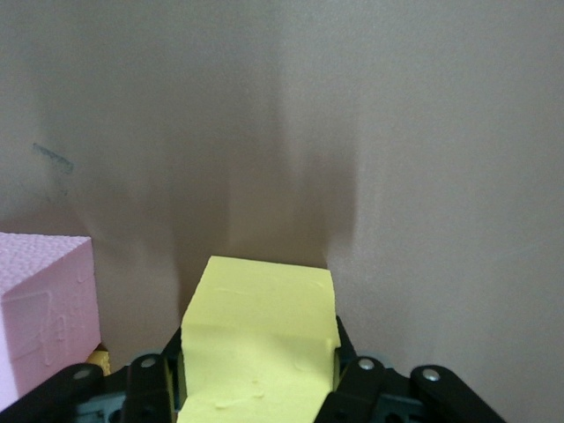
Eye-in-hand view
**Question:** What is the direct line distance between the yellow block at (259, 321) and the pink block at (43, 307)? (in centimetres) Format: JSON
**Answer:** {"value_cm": 9}

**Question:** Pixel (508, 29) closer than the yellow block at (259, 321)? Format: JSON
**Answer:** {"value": false}

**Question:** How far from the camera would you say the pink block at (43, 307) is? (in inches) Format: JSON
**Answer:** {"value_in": 6}

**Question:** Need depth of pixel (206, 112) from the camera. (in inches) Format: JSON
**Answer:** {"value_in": 6}

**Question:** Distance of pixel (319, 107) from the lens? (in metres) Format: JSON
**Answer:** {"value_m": 0.16}

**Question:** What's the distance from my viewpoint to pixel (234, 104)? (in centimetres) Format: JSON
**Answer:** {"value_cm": 16}

